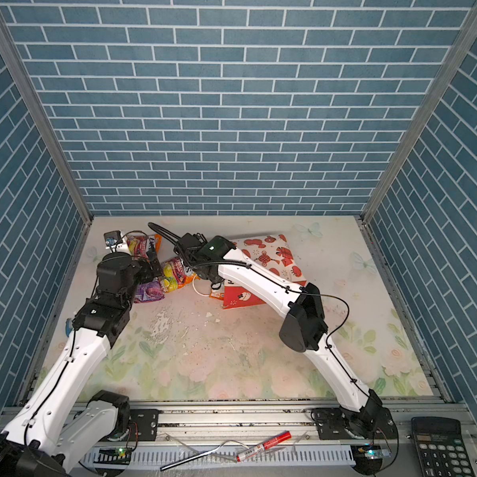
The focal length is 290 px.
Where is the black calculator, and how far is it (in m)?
(440, 451), 0.697 m
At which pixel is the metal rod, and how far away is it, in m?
(211, 452), 0.706 m
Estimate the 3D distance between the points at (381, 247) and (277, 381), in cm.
72.3
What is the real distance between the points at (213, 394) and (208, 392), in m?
0.01
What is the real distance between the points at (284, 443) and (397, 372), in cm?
39.2
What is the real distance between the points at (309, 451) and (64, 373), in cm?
61.6
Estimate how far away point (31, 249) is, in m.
0.89
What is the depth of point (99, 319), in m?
0.54
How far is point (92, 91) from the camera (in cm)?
89.3
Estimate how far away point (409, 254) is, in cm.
101.4
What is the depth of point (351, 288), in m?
1.03
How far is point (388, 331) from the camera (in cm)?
93.6
